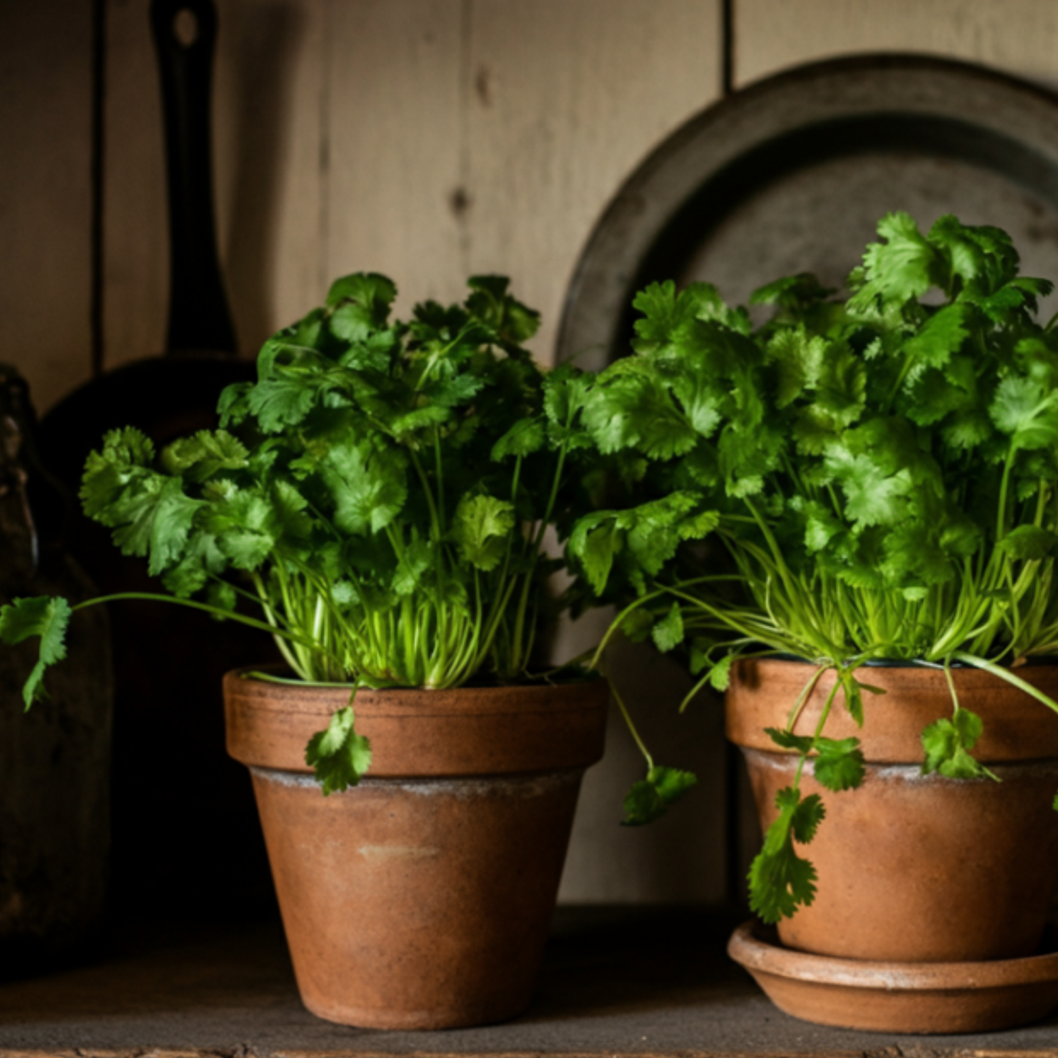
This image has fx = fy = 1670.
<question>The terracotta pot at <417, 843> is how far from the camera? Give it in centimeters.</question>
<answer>64.0</answer>
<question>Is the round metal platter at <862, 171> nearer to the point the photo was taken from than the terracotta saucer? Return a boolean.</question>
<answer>False</answer>
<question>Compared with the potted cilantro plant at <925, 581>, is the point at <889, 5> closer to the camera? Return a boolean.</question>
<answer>False</answer>
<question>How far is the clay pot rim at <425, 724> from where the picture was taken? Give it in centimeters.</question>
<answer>63.2</answer>
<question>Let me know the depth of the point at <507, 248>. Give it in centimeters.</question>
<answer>88.3</answer>
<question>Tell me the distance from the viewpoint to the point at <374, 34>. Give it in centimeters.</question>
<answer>88.5</answer>
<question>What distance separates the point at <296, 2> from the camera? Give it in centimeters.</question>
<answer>88.5</answer>
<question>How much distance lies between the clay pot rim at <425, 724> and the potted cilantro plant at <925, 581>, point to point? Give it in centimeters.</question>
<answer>19.6</answer>
